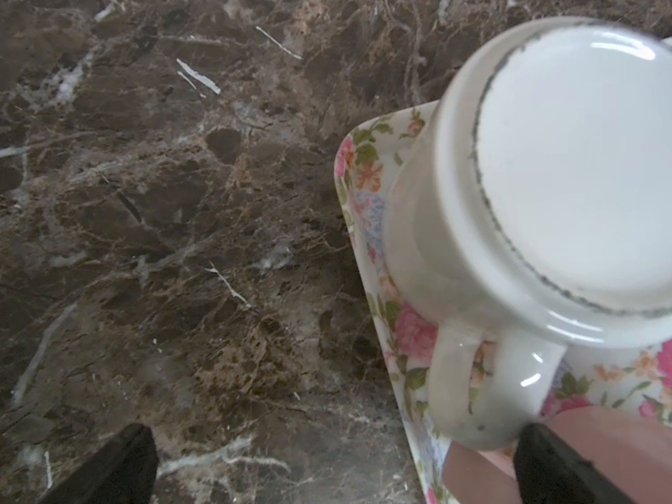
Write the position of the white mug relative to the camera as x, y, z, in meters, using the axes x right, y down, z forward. [0.053, -0.004, 0.084]
